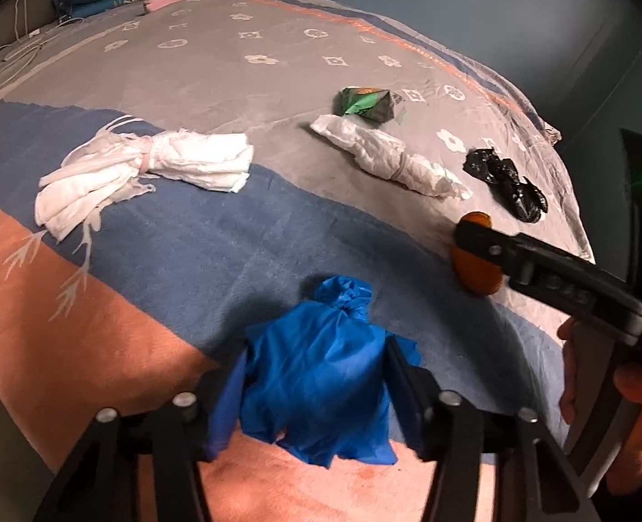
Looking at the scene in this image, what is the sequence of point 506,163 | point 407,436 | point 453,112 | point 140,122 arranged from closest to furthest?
1. point 407,436
2. point 140,122
3. point 506,163
4. point 453,112

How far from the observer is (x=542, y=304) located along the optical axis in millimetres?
212

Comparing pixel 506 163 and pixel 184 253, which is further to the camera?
pixel 506 163

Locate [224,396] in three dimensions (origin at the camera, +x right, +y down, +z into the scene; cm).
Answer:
(-3.0, 4.2, 7.5)

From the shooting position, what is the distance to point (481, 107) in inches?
16.49

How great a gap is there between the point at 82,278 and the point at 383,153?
223 mm

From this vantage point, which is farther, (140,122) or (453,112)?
(453,112)

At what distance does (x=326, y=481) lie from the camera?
3.78 inches

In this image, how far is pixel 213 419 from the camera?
65 mm

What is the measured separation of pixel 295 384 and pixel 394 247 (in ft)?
0.400

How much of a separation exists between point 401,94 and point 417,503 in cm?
45.9

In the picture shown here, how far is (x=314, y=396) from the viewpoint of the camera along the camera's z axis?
90 mm

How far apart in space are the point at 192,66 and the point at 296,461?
0.402 m

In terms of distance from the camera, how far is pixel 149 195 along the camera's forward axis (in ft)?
0.473

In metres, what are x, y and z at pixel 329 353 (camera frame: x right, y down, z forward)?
(0.003, 0.033, 0.097)

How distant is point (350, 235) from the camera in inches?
7.05

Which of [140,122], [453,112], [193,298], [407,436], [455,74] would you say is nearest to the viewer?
[407,436]

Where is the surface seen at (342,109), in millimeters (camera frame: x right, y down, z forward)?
(23, -165, 272)

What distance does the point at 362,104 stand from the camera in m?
0.255

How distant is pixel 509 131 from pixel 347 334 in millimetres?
557

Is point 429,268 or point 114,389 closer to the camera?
point 114,389

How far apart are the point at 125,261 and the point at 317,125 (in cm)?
18.9

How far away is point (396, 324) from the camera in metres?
0.154
